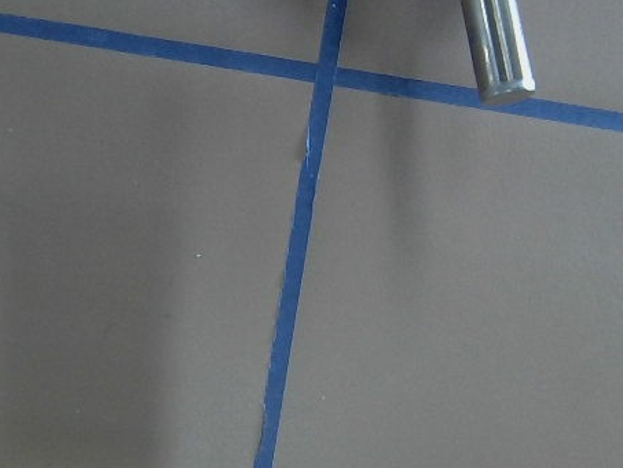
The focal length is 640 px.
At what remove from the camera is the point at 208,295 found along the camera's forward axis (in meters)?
0.337

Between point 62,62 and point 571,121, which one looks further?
point 571,121

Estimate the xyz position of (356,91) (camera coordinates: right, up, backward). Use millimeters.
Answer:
(24, 75, -337)

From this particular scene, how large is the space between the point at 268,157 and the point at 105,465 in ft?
0.611

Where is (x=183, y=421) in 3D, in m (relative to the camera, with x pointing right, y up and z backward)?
(-0.069, -0.101, -0.340)

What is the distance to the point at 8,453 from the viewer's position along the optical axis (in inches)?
13.02

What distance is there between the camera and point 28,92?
32.0 cm

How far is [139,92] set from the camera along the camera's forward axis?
326 millimetres

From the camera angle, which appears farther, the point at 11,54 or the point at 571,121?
the point at 571,121

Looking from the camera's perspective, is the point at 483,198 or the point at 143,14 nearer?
the point at 143,14

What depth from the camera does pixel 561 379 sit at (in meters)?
0.360

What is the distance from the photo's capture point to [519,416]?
359mm

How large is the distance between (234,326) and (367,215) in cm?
9.3

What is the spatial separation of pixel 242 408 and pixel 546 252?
0.602 feet

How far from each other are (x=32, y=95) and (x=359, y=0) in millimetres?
179

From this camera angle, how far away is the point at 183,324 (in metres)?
0.336

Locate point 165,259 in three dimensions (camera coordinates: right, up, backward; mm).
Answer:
(-77, -14, -333)

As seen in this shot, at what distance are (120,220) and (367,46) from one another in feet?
0.525

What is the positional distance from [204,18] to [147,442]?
0.744ft

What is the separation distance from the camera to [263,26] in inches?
12.99

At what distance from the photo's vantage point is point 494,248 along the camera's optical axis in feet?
1.151
